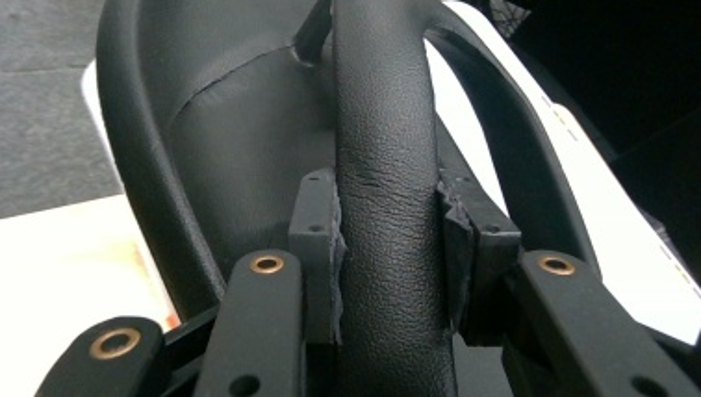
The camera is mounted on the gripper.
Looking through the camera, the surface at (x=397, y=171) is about 3.8 inches away.
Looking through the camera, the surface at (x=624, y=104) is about 41.5 inches away.
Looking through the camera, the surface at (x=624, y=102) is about 41.5 inches away.
